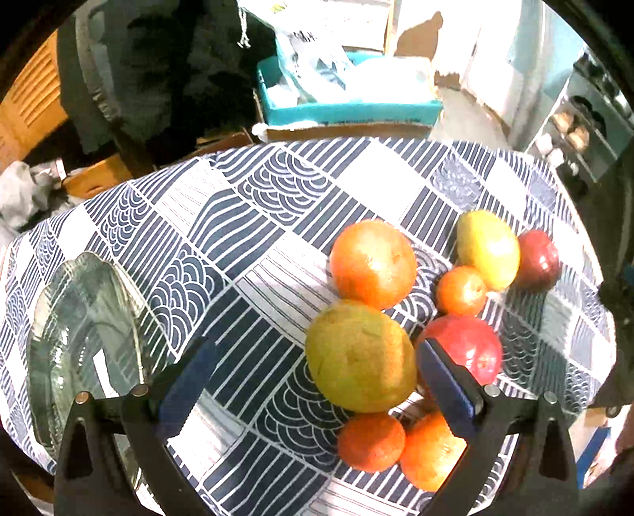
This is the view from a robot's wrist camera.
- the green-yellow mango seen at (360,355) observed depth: 117 mm
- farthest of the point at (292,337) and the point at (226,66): The point at (226,66)
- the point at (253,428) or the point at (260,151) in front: The point at (253,428)
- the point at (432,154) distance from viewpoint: 246 mm
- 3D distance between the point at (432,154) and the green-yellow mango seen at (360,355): 252 mm
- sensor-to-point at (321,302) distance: 192 mm
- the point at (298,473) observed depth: 127 mm
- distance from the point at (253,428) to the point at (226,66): 571 mm
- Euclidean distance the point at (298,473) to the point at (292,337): 107 mm
